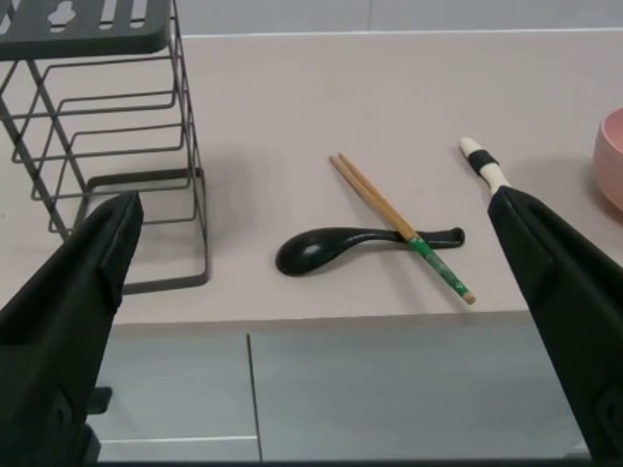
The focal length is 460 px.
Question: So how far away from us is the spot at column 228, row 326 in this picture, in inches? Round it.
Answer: 13 in from the camera.

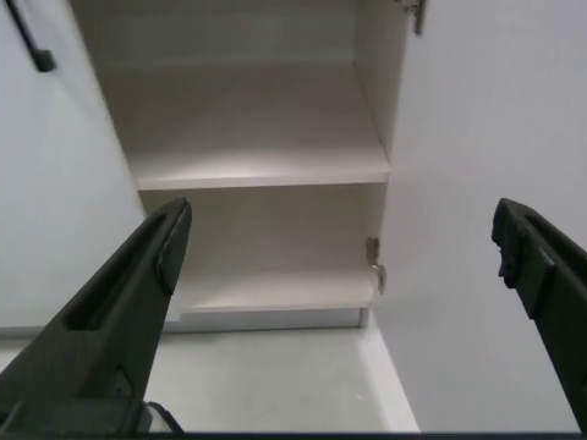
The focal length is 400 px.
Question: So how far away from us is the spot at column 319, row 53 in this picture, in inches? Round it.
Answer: 36 in from the camera.

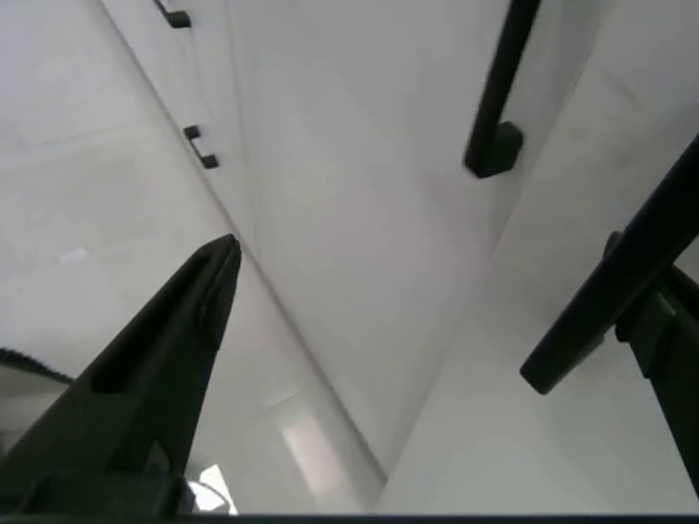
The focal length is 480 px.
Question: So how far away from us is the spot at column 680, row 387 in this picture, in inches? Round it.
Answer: 3 in from the camera.

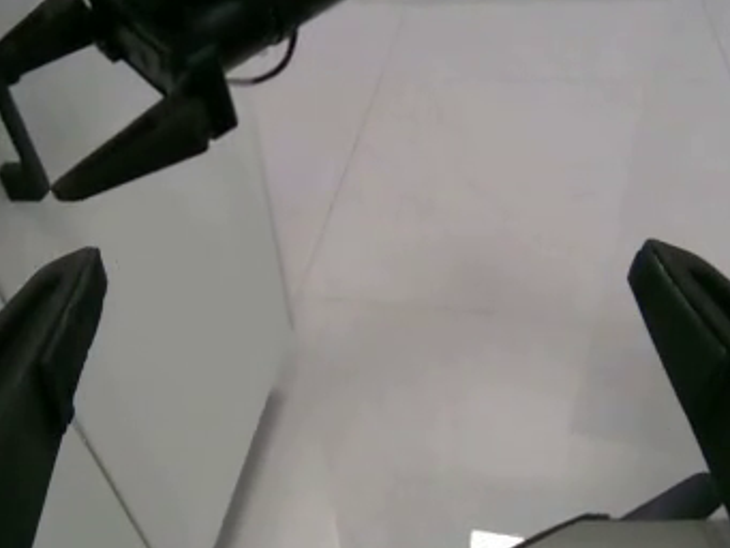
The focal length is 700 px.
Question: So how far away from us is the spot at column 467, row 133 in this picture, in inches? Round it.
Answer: 54 in from the camera.

